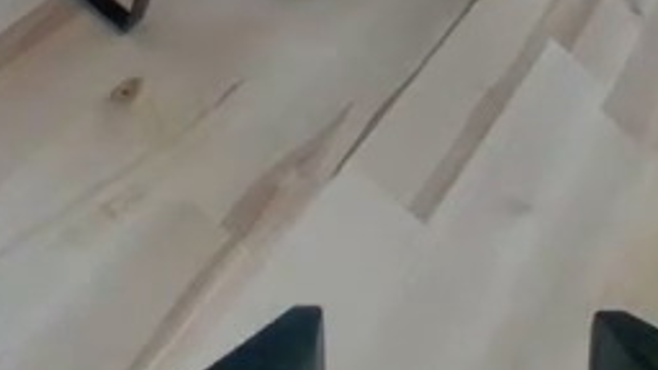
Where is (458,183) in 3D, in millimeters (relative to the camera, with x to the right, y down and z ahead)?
(59, -1, 374)

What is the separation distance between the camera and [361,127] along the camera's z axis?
367 millimetres

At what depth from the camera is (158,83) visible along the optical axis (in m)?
0.337

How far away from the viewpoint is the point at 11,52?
0.318 meters

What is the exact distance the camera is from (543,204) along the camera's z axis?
0.389 meters

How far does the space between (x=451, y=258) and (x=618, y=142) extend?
13.7cm

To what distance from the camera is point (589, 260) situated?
0.385 metres

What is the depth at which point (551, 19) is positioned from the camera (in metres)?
0.454

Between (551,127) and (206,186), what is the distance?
0.186 metres

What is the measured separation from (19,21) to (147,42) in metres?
0.048

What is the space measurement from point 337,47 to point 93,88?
0.113 meters

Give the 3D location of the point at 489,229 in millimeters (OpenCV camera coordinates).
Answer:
(73, 20, 370)

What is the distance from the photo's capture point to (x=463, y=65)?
1.347 ft

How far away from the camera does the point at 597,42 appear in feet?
1.518

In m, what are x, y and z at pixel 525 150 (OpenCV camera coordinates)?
(0.096, -0.017, 0.400)

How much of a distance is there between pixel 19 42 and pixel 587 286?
0.262 metres

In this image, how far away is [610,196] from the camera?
0.410 metres

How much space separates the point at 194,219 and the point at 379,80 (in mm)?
117
